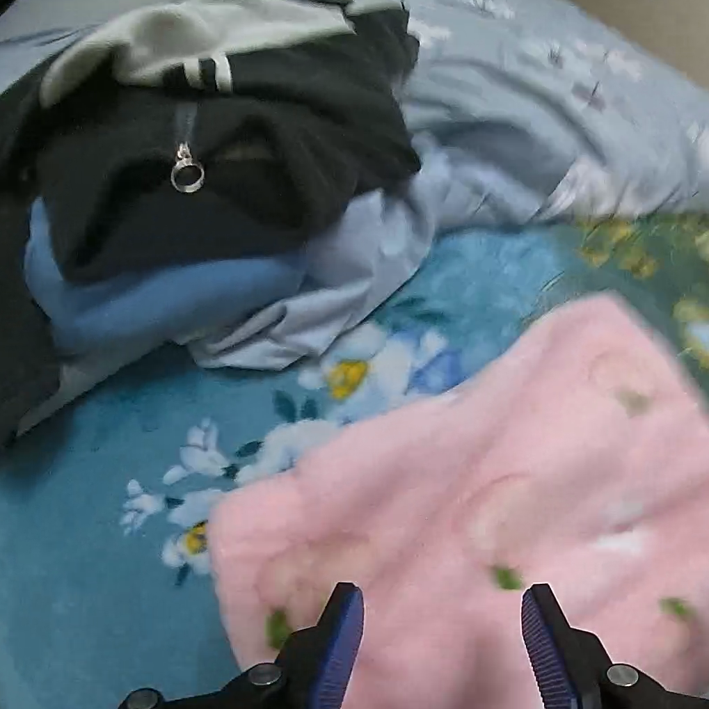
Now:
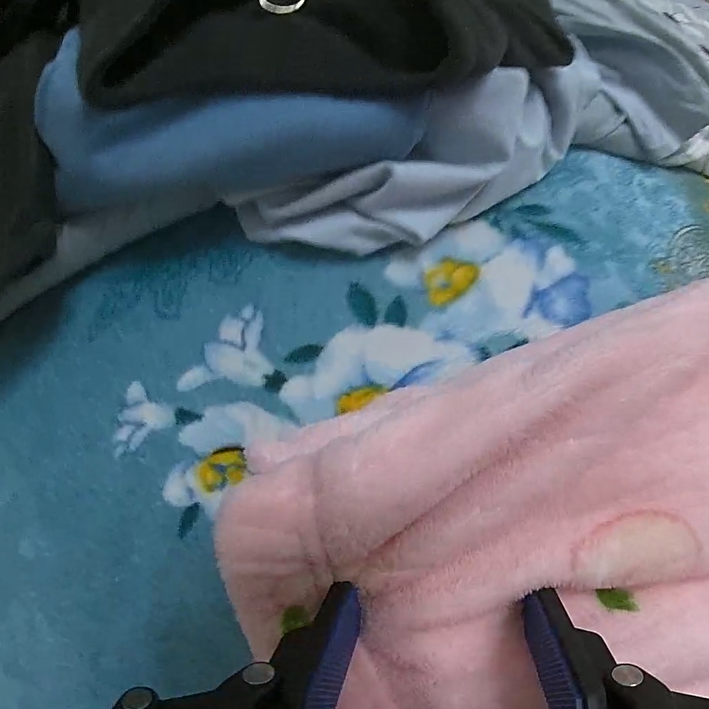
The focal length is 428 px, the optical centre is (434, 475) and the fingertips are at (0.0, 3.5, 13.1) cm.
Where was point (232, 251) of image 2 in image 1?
[189, 378]
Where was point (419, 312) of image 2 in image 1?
[326, 406]
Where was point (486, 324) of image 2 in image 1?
[376, 407]
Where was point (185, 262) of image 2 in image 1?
[157, 388]
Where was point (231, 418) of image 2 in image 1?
[204, 501]
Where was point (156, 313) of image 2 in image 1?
[141, 428]
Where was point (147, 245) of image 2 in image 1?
[126, 375]
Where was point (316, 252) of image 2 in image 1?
[247, 373]
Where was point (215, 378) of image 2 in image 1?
[189, 473]
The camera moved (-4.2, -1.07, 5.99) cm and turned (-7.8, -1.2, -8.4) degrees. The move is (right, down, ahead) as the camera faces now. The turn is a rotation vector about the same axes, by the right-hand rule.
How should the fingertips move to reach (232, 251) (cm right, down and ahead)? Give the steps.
Match in image 1: (189, 378)
Lens distortion: too large to triangulate
Depth ≈ 16.0 cm
Right of the camera ≈ -9.3 cm
Down from the camera ≈ -10.2 cm
Offset = (right, down, depth) - fingertips = (-9.3, -10.2, 16.0) - (0.0, 3.5, 13.1) = (-9.3, -13.7, 2.9) cm
Between the fingers? no
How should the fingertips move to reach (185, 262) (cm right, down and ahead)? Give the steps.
Match in image 1: (157, 388)
Lens distortion: too large to triangulate
Depth ≈ 15.5 cm
Right of the camera ≈ -11.5 cm
Down from the camera ≈ -9.8 cm
Offset = (right, down, depth) - fingertips = (-11.5, -9.8, 15.5) - (0.0, 3.5, 13.1) = (-11.5, -13.3, 2.4) cm
Between the fingers? no
